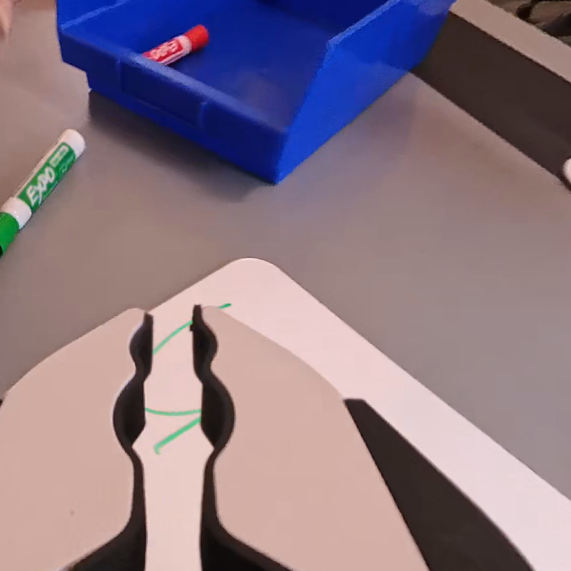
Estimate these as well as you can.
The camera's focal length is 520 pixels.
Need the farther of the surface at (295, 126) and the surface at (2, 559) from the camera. the surface at (295, 126)
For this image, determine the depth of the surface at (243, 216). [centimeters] around 36.0 centimeters
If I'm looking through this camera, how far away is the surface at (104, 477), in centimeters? around 7.2 centimeters
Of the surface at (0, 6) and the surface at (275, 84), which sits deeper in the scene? the surface at (275, 84)
